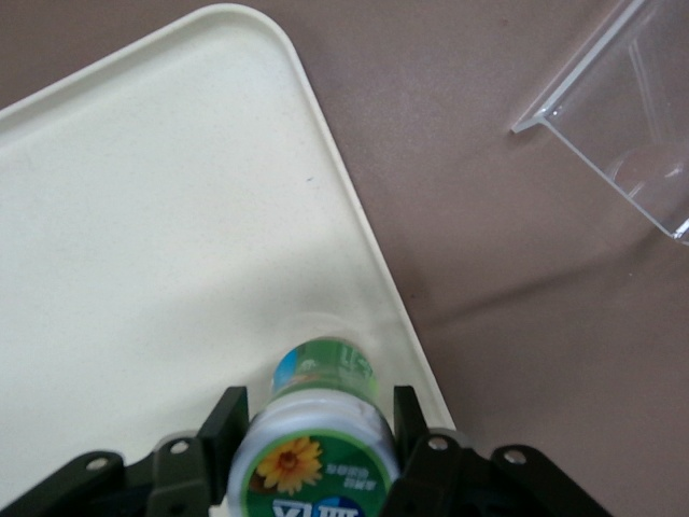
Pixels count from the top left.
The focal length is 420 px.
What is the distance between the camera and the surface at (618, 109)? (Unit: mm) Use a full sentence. The surface at (618, 109) lies at roughly 188 millimetres from the camera.
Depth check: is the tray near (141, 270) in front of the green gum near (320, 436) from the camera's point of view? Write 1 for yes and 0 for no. 0
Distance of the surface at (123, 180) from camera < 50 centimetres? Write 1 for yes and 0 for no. 1
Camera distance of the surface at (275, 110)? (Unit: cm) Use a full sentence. In this image, the depth of the surface at (275, 110) is roughly 19.8 centimetres.
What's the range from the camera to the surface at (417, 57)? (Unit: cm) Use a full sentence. From the viewpoint of this photo, the surface at (417, 57) is 19.2 centimetres away.
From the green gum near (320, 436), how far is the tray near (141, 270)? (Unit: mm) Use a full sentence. The segment joining the green gum near (320, 436) and the tray near (141, 270) has a length of 142 millimetres.
